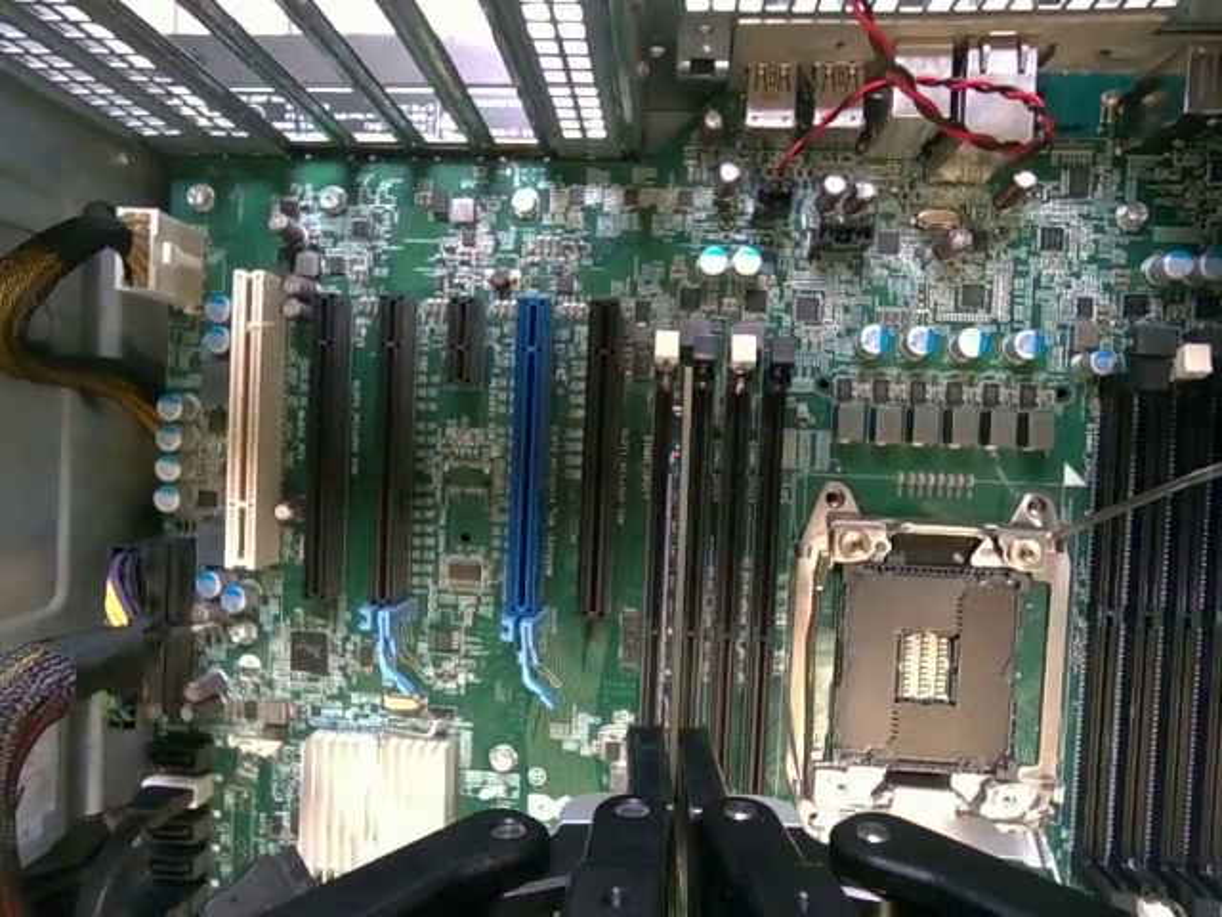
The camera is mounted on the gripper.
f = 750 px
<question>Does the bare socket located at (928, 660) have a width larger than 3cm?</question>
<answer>Yes.</answer>
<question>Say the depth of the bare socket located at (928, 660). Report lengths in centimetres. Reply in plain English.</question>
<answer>Relative to the camera, the bare socket located at (928, 660) sits at a depth of 21.5cm.</answer>
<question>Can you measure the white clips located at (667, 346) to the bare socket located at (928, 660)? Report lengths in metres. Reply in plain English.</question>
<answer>The straight-line distance between the white clips located at (667, 346) and the bare socket located at (928, 660) is 0.117m.</answer>
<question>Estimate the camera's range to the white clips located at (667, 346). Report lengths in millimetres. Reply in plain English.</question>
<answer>Relative to the camera, the white clips located at (667, 346) sits at a depth of 202mm.</answer>
